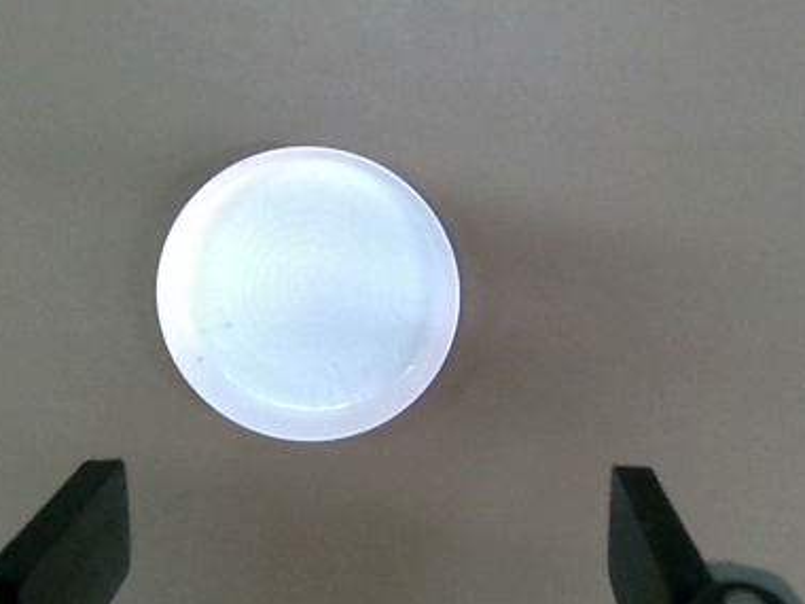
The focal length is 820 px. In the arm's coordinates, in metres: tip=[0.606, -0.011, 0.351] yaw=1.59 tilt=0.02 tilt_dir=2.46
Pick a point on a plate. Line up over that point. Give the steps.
Plate: pixel (306, 268)
Going straight down, the gripper lands at: (399, 230)
Offset right in the picture ≈ -0.058 m
Offset up in the picture ≈ -0.023 m
Picture right, in the arm's axes = (cos(yaw), sin(yaw)) = (cos(1.59), sin(1.59)) = (-0.019, 1.000)
Picture up, in the arm's axes = (-sin(yaw), cos(yaw)) = (-1.000, -0.019)
Move = offset right * picture right + offset up * picture up = -0.058 * (-0.019, 1.000) + (-0.023) * (-1.000, -0.019) = (0.024, -0.058) m
New position = tip + move = (0.606, -0.011) + (0.024, -0.058) = (0.630, -0.069) m
Length of the move = sqrt(0.024^2 + (-0.058)^2) = 0.063 m
Lined up already (within 0.02 m)? 0.063 >= 0.02, so no
